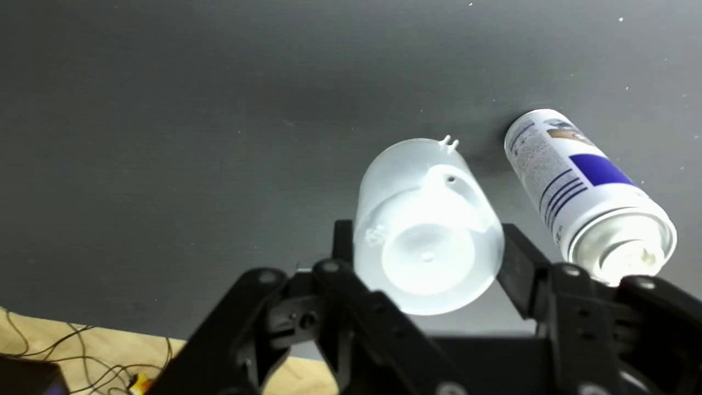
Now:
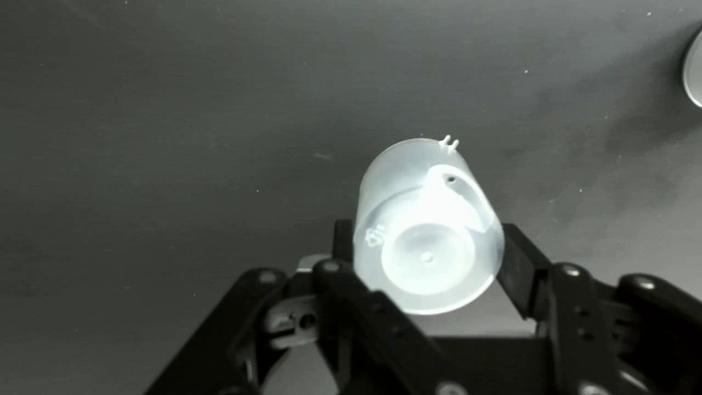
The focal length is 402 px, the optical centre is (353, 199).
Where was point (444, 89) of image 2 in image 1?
[372, 105]
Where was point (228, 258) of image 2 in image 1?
[204, 170]
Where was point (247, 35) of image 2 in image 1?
[259, 33]
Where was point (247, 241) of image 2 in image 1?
[220, 162]
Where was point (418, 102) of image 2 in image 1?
[355, 108]
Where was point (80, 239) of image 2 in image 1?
[100, 128]
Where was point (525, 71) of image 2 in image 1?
[421, 109]
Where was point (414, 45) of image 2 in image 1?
[360, 74]
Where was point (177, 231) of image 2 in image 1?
[174, 142]
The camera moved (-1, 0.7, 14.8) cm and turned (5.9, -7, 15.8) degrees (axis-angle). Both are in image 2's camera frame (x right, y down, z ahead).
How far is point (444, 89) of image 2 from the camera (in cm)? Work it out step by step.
Same point in image 1: (372, 105)
Lens distortion: small
With the camera's turn undone = (372, 105) rotated by (-5.9, 7, -15.8) degrees = (400, 138)
Shift in y = 138 - 89 = 49 px
Pixels from centre = 138 - 199 = -61 px
Depth = (focal length * move down - pixels from centre * move ahead) / shift = (402 * 0.7 - (-61) * 14.8) / 49 = (281.4 - (-902.8)) / 49 = 1184.2 / 49 = 24.2 cm
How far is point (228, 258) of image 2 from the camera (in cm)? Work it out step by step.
Same point in image 1: (204, 170)
Lens distortion: small
With the camera's turn undone = (204, 170) rotated by (-5.9, 7, -15.8) degrees = (260, 245)
Shift in x = 260 - 228 = 32 px
Pixels from centre = 260 - 353 = -93 px
Depth = (focal length * move right - pixels from centre * move ahead) / shift = (402 * (-1) - (-93) * 14.8) / 32 = (-402 - (-1376.4)) / 32 = 974.4 / 32 = 30.4 cm
